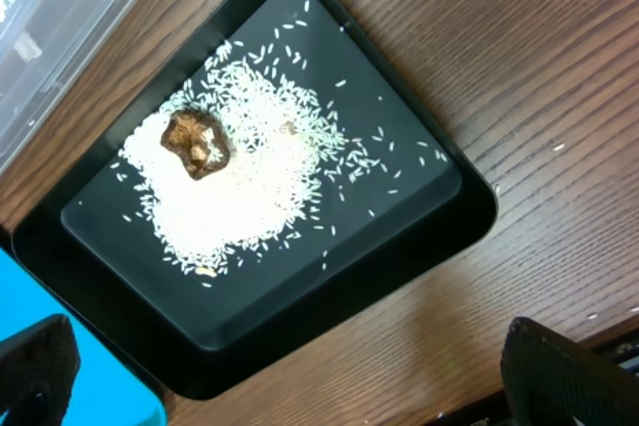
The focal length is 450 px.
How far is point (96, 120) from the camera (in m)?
0.299
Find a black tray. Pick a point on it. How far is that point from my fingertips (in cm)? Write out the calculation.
Where the fingertips would meet: at (286, 340), depth ~ 9.5 cm
Black tray: at (201, 334), depth ~ 36.1 cm
Forward = object depth - fingertip depth = 36.1 - 9.5 = 26.6 cm
Right of the fingertips ~ -7.0 cm
Down from the fingertips ~ 9.3 cm
Straight-line distance = sqrt(forward**2 + right**2 + down**2) = sqrt(26.6**2 + (-7.0)**2 + 9.3**2) = 29.0 cm
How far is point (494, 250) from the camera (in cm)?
29.6
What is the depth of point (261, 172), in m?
0.292
